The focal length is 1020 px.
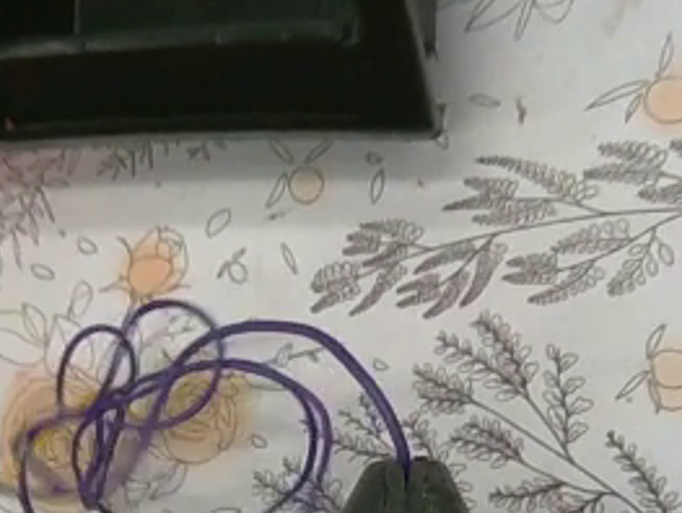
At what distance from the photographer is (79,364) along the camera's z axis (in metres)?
0.276

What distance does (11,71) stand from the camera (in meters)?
0.238

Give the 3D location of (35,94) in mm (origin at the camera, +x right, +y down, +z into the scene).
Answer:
(-69, -36, 241)

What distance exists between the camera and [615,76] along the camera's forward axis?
0.231m

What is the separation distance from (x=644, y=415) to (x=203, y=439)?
0.110 m

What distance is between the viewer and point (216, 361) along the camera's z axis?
261 millimetres

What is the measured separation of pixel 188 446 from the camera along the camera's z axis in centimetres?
26.1

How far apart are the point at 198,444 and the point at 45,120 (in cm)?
8.7

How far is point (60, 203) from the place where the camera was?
11.13 inches

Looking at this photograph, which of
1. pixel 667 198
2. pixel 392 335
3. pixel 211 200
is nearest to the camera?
pixel 667 198

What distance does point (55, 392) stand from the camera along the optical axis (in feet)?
0.912

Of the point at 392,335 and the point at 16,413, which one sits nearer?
the point at 392,335

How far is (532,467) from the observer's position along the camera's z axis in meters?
0.228

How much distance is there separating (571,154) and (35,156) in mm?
146

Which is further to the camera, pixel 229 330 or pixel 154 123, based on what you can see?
pixel 229 330

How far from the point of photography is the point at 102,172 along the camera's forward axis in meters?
0.279

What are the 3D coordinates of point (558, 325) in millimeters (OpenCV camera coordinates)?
(50, 16, 229)

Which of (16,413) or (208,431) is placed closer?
(208,431)

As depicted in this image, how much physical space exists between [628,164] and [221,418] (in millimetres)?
117

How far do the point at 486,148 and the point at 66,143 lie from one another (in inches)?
3.90

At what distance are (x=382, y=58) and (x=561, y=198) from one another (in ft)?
0.184

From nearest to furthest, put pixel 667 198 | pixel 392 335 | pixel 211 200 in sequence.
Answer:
pixel 667 198, pixel 392 335, pixel 211 200

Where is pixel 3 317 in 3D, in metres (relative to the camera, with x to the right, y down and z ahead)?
(-0.092, 0.017, 0.286)
